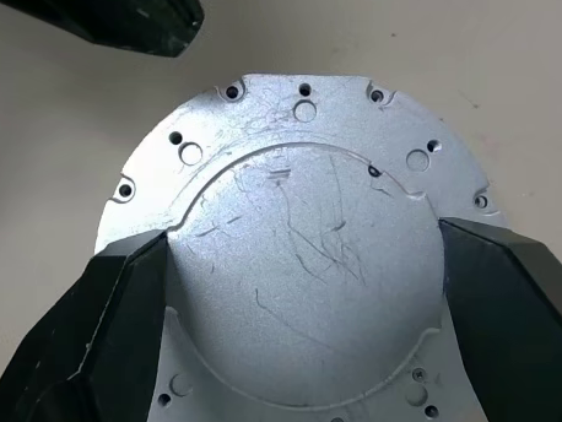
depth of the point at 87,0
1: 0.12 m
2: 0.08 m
2

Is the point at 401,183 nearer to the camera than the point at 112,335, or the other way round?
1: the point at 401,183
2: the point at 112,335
2

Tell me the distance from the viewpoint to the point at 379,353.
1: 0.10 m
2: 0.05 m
1

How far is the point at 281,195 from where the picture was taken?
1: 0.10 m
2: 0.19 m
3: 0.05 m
1

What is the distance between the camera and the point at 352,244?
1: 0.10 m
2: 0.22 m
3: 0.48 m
1

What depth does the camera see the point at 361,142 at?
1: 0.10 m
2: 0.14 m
1

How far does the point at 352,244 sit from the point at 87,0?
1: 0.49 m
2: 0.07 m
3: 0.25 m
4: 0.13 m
2

